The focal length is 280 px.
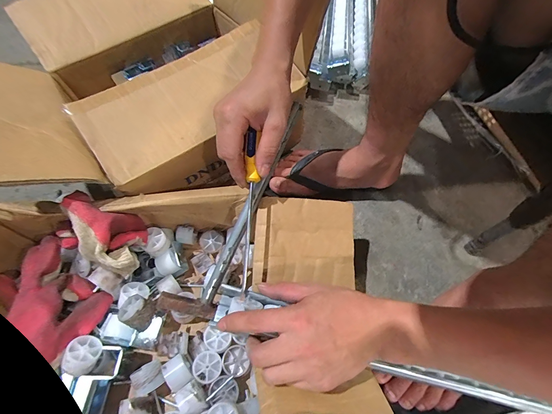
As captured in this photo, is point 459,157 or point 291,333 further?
point 459,157

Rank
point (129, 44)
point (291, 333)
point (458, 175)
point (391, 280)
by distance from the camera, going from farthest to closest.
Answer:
point (458, 175)
point (129, 44)
point (391, 280)
point (291, 333)

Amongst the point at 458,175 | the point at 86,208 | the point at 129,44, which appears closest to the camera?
the point at 86,208

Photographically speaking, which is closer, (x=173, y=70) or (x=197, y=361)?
(x=197, y=361)

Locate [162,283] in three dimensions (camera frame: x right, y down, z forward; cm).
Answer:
(-15.7, 10.6, 38.9)

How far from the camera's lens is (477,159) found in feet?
1.917

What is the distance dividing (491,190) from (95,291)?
683 millimetres

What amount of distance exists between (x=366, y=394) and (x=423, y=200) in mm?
359

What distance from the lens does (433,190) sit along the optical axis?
53.6 cm

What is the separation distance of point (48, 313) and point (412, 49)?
47.6 centimetres

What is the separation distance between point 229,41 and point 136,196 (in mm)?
272

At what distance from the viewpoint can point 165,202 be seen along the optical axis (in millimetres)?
355

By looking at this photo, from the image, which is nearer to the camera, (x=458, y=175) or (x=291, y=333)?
(x=291, y=333)

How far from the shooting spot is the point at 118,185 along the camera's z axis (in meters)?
0.353

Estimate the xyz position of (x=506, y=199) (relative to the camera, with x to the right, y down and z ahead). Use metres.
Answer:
(0.435, -0.014, 0.533)

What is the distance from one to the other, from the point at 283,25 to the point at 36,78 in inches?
16.62

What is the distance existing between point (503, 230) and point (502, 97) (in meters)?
0.195

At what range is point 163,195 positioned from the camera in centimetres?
36.4

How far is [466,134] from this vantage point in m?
0.621

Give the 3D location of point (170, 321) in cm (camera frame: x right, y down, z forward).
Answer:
(-14.6, 15.9, 38.9)

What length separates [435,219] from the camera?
1.643ft

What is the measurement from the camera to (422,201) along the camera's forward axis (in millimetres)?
522

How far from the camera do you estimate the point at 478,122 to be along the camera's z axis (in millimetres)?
639
